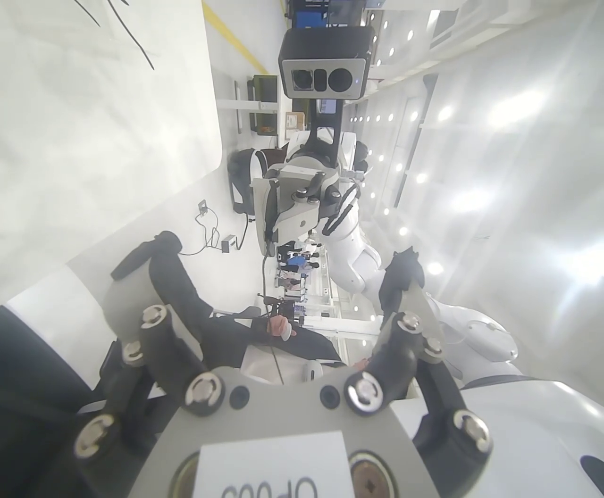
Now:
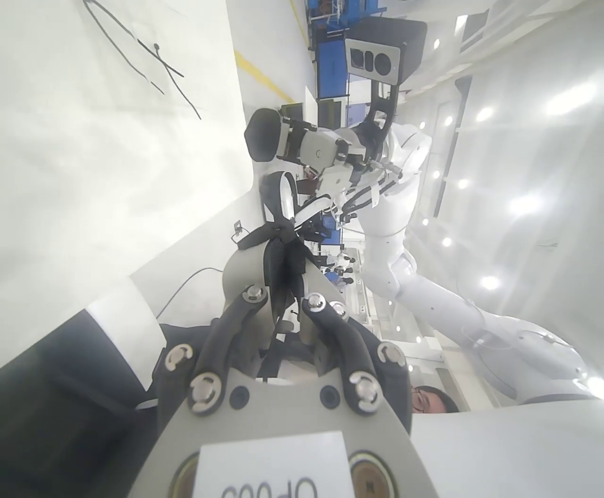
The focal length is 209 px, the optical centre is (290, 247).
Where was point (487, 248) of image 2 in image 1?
[435, 238]
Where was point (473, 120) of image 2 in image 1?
[435, 117]
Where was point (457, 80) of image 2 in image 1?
[425, 76]
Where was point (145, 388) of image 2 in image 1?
[91, 388]
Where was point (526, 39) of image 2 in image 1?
[486, 45]
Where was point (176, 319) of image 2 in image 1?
hidden
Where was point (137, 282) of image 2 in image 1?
[76, 269]
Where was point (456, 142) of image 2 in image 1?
[419, 137]
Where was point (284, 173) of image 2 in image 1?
[254, 152]
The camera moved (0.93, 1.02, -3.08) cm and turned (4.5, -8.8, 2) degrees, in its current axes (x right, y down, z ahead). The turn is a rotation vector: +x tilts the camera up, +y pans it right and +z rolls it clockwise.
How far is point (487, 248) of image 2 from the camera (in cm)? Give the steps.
Match in image 1: (435, 238)
Lens distortion: small
With the camera's turn undone = (435, 238) rotated by (-4.5, 8.8, -2) degrees = (488, 248)
Shift in x = 488 − 487 = 1 px, too small to triangulate
Depth ≈ 439.0 cm
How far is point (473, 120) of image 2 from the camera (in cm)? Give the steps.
Match in image 1: (435, 117)
Lens distortion: small
With the camera's turn undone = (435, 117) rotated by (-4.5, 8.8, -2) degrees = (475, 118)
Shift in x = 475 − 473 = 2 px, too small to triangulate
Depth ≈ 449.1 cm
